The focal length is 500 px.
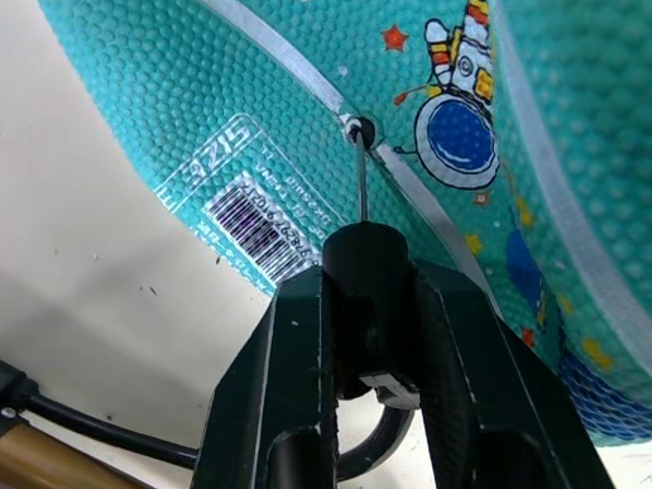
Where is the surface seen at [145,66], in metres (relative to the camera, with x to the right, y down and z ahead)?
(-0.039, -0.039, 0.107)

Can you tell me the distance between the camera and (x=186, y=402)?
0.659 ft

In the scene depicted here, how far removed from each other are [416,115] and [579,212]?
0.06 meters

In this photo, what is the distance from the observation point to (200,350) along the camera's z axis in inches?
7.80

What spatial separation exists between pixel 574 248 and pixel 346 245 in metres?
0.04

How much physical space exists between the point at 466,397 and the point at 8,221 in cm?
20.7

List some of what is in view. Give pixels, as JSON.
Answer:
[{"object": "needle", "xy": [363, 193]}]

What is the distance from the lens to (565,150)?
0.06 m

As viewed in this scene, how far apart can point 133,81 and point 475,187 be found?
80 mm

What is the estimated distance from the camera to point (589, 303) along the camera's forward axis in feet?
0.22

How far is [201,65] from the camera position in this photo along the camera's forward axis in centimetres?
10.9

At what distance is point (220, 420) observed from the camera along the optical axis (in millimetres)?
63

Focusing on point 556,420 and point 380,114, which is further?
point 380,114

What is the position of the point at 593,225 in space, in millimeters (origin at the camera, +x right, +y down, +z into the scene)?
(34, -2, 62)

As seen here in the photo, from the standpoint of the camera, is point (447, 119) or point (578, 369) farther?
point (447, 119)

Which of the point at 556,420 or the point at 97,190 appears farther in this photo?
the point at 97,190

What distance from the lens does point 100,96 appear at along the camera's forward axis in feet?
0.36

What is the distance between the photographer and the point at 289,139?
0.11 m
